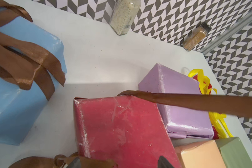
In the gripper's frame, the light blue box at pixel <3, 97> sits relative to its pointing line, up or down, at 4 centimetres up.
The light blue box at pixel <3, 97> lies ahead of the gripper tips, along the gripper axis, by 3 centimetres.
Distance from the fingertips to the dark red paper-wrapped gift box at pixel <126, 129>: 4 centimetres.
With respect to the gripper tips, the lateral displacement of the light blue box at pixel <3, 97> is 10 centimetres to the left.
